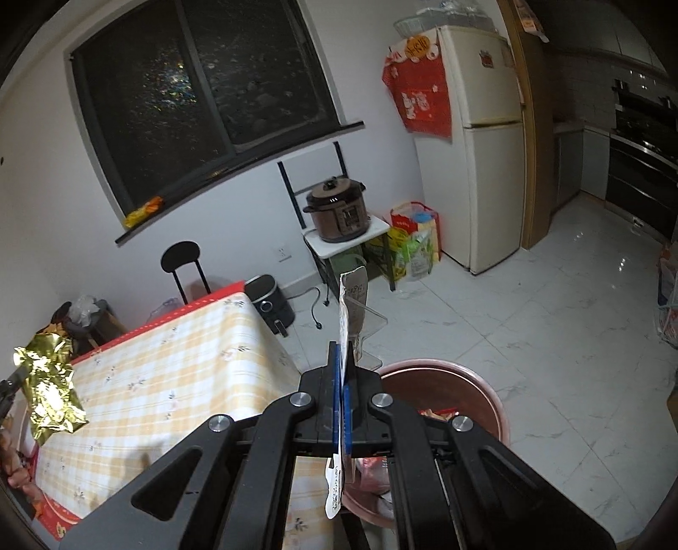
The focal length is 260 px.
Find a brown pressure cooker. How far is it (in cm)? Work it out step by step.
Position in the image: (337, 210)
Edge pixels: (308, 213), (365, 206)
Size in pixels = sqrt((365 - 308)^2 + (213 - 206)^2) = 57 px
True size ≈ 27.1 cm
Depth = focal length * true size / size in pixels = 260 * 27.1 / 57 = 123.6 cm
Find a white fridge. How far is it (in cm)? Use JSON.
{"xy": [487, 144], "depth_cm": 95.4}
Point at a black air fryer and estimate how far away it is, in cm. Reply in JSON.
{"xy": [269, 303], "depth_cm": 140.6}
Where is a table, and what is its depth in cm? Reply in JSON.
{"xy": [170, 372], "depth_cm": 45.9}
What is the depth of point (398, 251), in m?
1.469
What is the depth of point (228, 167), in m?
1.238
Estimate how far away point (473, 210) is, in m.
1.166
